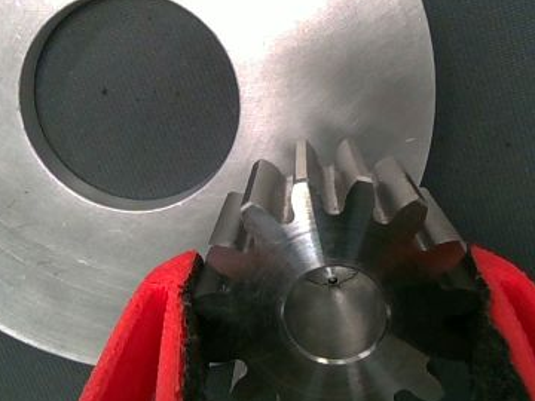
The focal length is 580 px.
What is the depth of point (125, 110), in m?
0.13
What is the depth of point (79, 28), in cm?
12.9
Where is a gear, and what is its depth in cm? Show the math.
Location: (323, 254)
Opposite edges: (211, 245), (444, 330)
Apparent span = √((444 - 211)² + (330 - 245)²) = 248 px
Real span ≈ 3.6 cm
Depth = focal length × real span / apparent span = 580 × 3.6 / 248 = 8.4 cm
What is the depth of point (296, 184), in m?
0.08
